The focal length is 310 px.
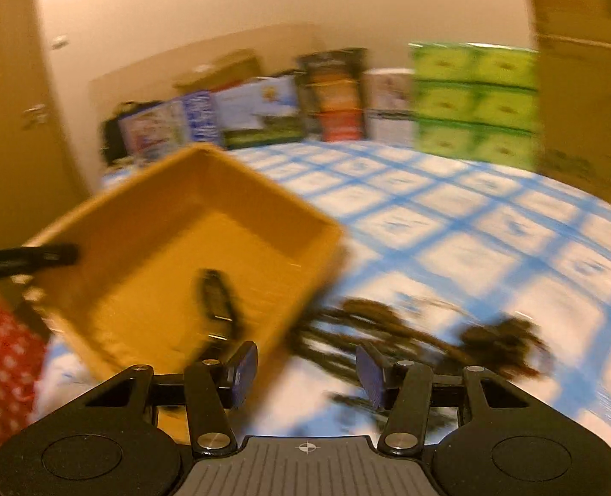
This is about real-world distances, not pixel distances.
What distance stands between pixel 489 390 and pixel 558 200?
49.0cm

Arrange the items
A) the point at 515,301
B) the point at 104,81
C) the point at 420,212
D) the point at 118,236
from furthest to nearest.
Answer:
1. the point at 104,81
2. the point at 420,212
3. the point at 118,236
4. the point at 515,301

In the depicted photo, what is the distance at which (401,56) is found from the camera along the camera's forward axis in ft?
4.152

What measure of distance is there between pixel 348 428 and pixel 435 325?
0.391 feet

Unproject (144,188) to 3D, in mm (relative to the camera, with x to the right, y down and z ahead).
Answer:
(-168, -65, 299)

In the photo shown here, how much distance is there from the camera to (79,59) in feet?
3.718

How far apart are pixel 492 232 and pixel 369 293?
190 mm

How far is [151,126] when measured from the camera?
2.649 feet

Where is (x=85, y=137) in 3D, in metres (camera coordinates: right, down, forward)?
(-1.171, -0.615, 1.326)

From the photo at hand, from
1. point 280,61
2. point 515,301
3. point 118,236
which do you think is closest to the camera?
point 515,301

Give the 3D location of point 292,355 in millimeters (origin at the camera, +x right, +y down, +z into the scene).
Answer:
(-11, 90, 255)

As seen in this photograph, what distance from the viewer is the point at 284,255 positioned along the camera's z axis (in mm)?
370

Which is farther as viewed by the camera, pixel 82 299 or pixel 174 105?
pixel 174 105

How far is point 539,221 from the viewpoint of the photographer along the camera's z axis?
13.86 inches

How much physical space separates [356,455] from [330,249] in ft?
0.909

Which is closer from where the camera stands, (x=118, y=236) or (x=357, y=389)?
(x=357, y=389)

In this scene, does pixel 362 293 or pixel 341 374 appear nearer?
pixel 341 374

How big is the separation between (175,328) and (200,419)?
0.224 metres

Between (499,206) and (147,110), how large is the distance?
0.902m

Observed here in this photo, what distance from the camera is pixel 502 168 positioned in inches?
20.29

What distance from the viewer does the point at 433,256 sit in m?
0.334

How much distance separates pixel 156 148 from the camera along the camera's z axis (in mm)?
838

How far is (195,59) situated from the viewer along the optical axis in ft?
4.658
